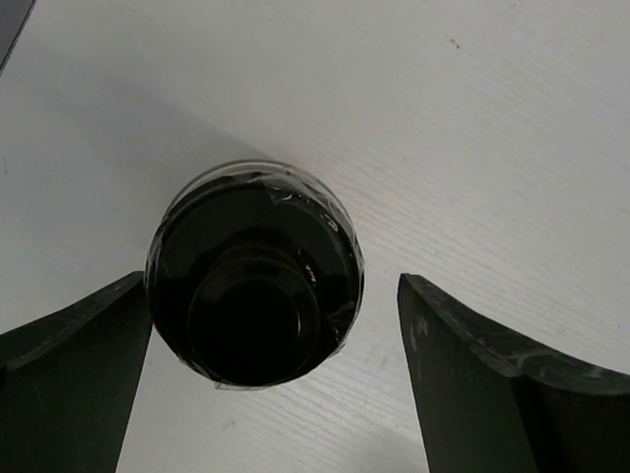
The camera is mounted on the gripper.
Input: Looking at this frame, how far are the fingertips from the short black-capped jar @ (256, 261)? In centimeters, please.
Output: 4.4 centimeters.
